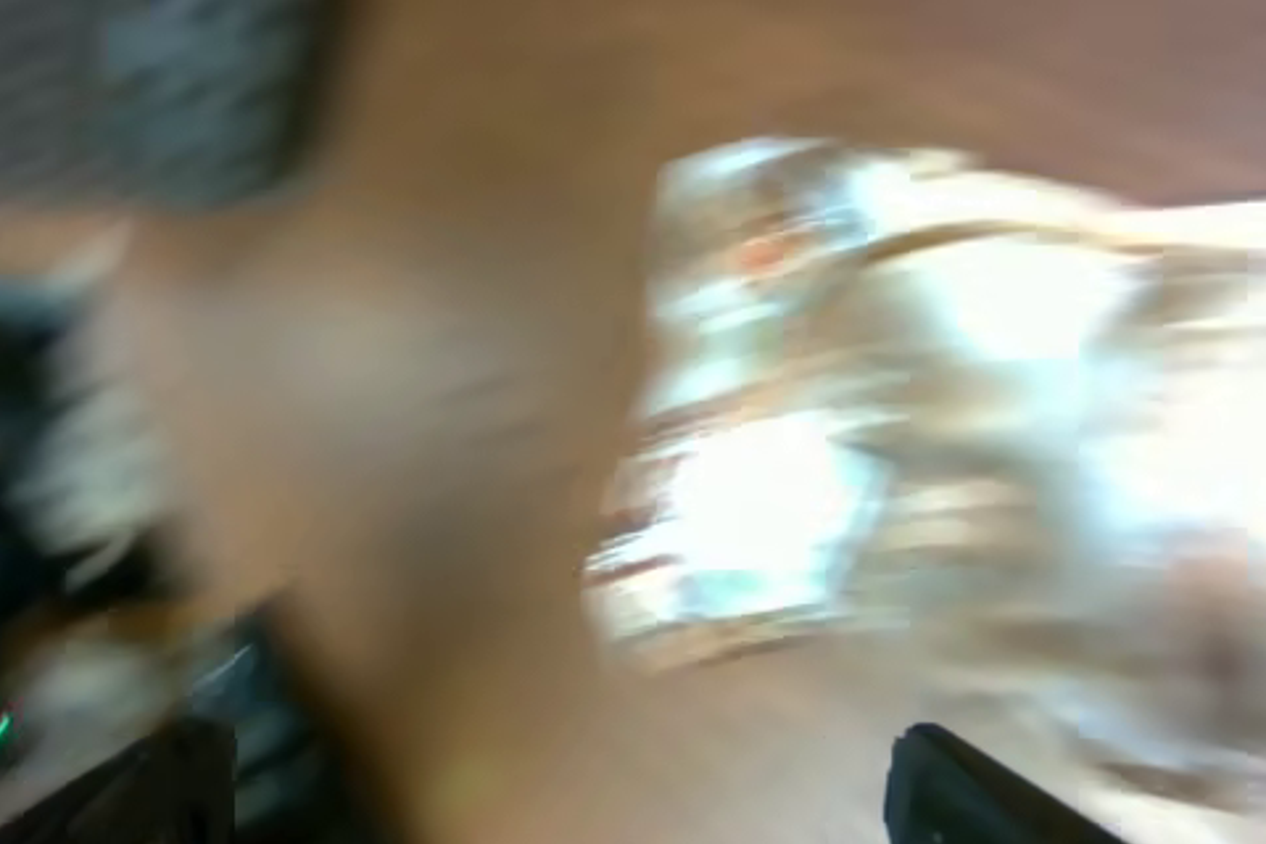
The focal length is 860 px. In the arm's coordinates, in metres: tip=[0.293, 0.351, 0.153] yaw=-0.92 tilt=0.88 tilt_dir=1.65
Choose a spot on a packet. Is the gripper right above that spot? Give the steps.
Packet: at (916, 454)
Where the gripper would land: (1033, 599)
Offset right in the picture ~ -0.029 m
Offset up in the picture ~ 0.035 m
Picture right, in the arm's axes = (cos(yaw), sin(yaw)) = (cos(-0.92), sin(-0.92)) = (0.606, -0.796)
Picture up, in the arm's axes = (-sin(yaw), cos(yaw)) = (0.796, 0.606)
Move = offset right * picture right + offset up * picture up = -0.029 * (0.606, -0.796) + 0.035 * (0.796, 0.606) = (0.010, 0.044) m
Target = tip + move = (0.293, 0.351) + (0.010, 0.044) = (0.303, 0.395) m
Distance to move = sqrt(0.010**2 + 0.044**2) = 0.045 m
Lined up (within 0.02 m)? 0.045 >= 0.02, so no
